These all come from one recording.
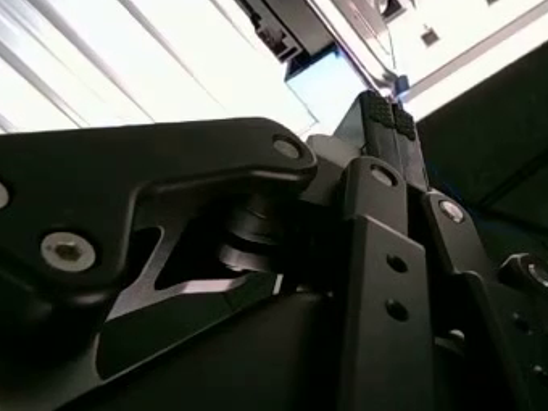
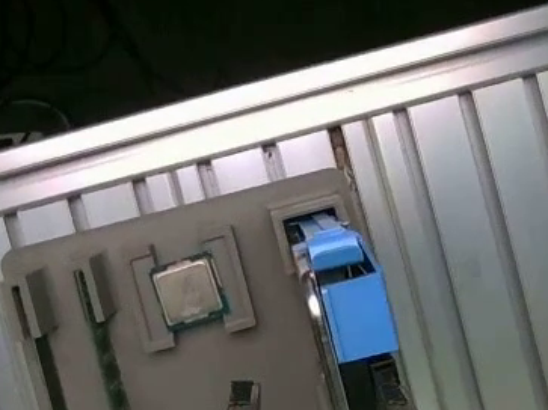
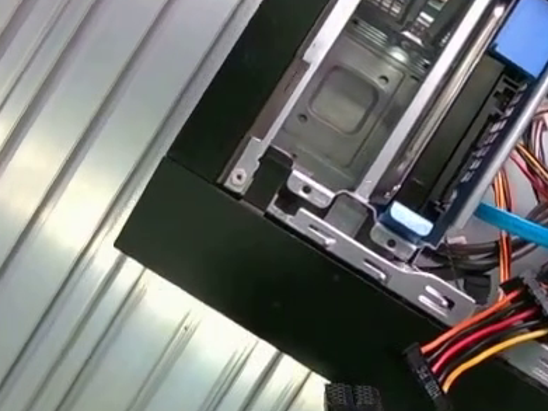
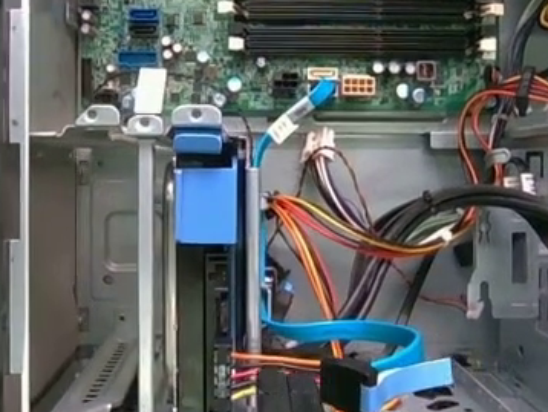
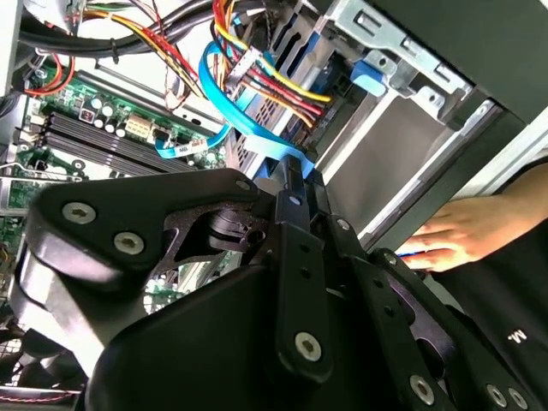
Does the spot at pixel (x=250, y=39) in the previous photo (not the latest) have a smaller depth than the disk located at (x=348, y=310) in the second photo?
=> No
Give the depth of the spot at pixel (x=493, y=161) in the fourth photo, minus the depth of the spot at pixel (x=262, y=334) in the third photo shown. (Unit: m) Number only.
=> 0.144
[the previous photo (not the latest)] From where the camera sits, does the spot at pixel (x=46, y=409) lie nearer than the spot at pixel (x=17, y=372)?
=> No
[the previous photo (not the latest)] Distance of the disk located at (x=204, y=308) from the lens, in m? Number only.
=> 0.218
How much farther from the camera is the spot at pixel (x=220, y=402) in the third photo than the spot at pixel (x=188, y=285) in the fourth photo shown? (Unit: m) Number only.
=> 0.150
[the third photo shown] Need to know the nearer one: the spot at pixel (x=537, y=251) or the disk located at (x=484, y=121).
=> disk located at (x=484, y=121)
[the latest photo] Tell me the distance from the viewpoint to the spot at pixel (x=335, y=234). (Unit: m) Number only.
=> 0.122
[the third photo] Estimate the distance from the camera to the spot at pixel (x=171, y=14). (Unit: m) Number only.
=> 0.361
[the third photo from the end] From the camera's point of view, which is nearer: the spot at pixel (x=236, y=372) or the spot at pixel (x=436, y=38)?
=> spot at pixel (x=436, y=38)
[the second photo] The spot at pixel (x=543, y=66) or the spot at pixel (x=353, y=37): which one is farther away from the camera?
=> spot at pixel (x=353, y=37)
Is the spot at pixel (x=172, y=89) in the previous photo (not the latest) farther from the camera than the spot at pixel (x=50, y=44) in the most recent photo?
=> Yes
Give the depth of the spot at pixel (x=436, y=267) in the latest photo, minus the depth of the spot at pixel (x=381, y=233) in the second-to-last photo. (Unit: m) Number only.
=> 0.122
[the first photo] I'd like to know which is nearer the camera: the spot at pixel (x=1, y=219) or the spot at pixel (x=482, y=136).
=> spot at pixel (x=1, y=219)
